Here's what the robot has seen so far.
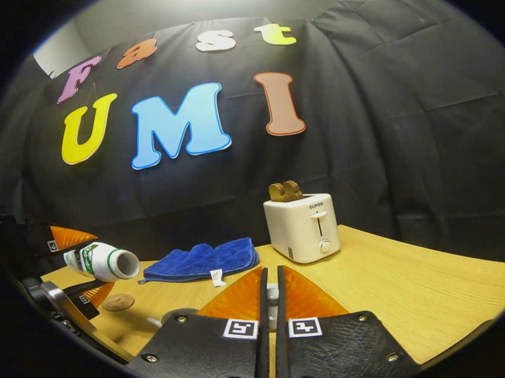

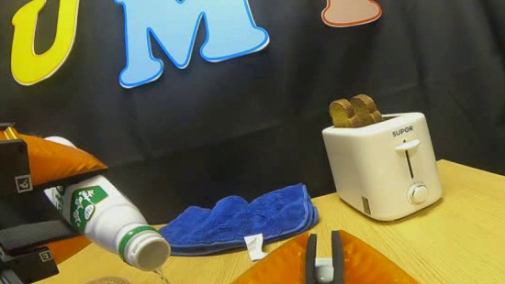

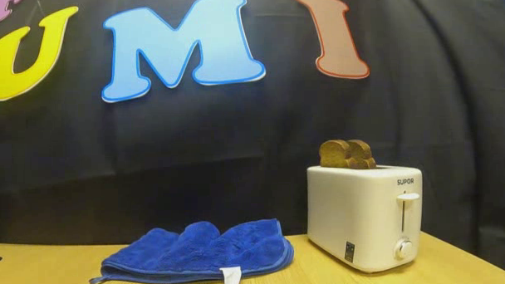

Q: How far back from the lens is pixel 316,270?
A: 34.3 centimetres
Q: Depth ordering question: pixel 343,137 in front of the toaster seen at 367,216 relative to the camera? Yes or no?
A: No
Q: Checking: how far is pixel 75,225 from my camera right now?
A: 51.6 centimetres
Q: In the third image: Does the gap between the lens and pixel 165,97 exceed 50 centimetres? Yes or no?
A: Yes
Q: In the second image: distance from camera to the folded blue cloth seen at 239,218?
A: 46.9 centimetres
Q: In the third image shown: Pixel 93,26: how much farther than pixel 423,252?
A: 26.7 centimetres
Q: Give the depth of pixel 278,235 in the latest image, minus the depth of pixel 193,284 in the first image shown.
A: 6.9 centimetres
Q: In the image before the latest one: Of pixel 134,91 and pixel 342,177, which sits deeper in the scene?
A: Pixel 134,91
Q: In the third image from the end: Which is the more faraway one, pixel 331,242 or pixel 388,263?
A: Pixel 331,242
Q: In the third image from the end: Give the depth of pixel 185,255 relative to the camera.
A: 54.3 centimetres
